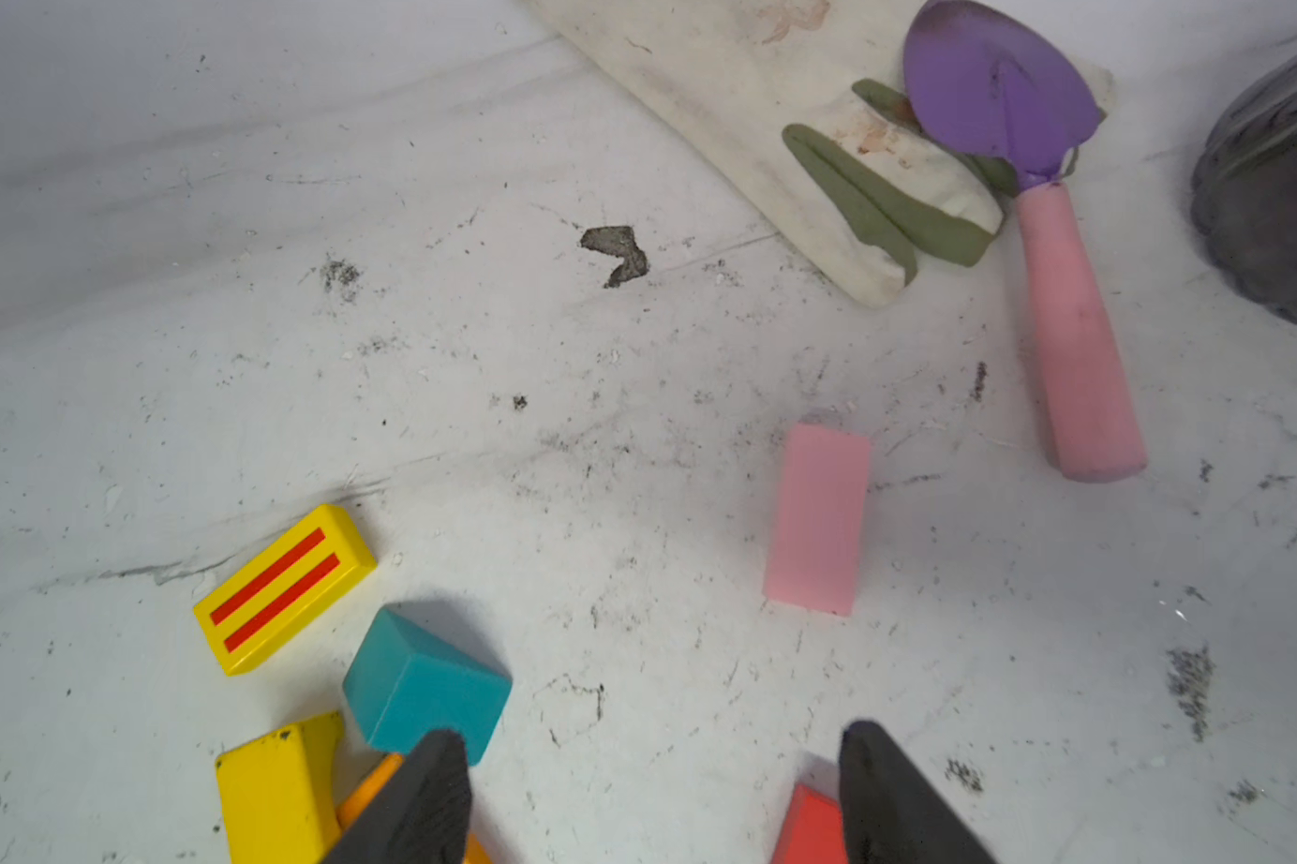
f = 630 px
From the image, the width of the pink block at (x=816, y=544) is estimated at 3 centimeters.
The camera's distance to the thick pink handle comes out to 22 centimeters.
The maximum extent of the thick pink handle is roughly 10 centimeters.
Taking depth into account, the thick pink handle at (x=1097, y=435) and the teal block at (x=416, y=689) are 24 centimeters apart.
